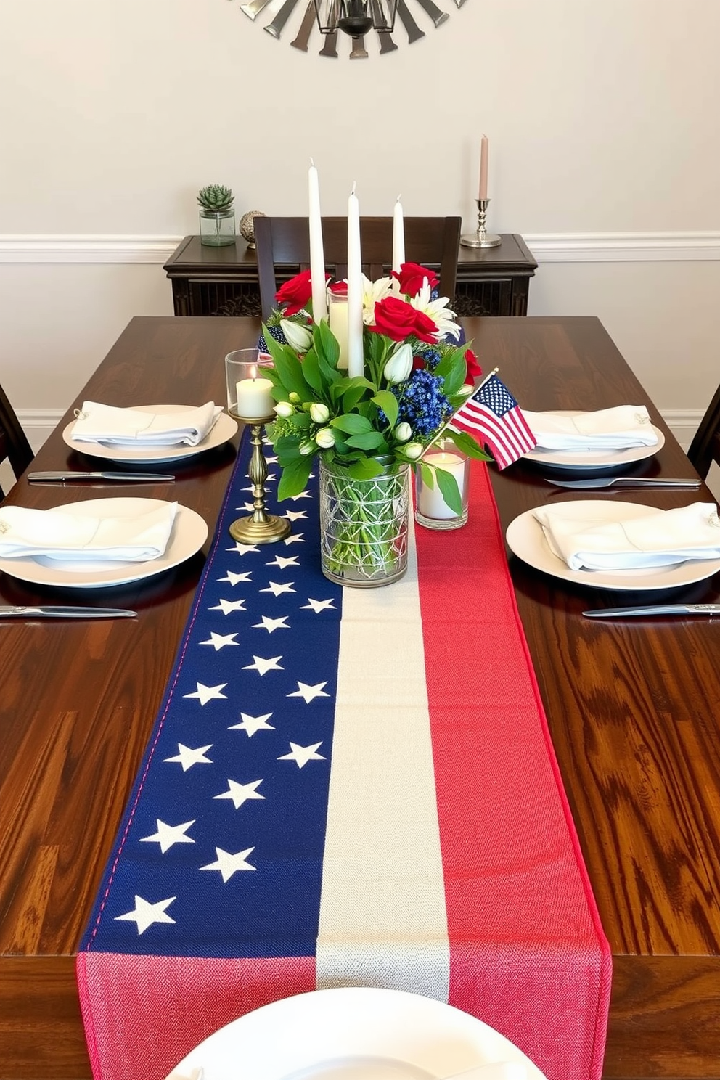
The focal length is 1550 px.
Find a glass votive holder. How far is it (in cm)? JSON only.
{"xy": [433, 495], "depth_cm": 215.0}
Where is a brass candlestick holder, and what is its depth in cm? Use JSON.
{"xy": [258, 477], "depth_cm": 209.6}
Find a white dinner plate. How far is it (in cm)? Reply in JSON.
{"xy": [155, 453], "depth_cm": 235.4}
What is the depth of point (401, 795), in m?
1.663
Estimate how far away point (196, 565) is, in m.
2.066
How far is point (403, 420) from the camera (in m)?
1.893
